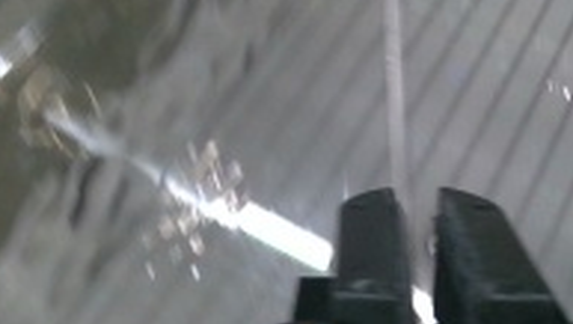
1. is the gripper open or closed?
it's slightly open, with a gap between the jaws.
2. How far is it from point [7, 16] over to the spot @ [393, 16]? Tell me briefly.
About 11.1 cm.
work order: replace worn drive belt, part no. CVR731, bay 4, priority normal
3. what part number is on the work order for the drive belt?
CVR731
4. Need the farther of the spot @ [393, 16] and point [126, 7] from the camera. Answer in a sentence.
The spot @ [393, 16] is further.
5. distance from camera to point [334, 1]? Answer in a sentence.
It's 20.6 cm away.
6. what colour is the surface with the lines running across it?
it's grey.
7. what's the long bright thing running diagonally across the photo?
a shiny, narrow rod or strip
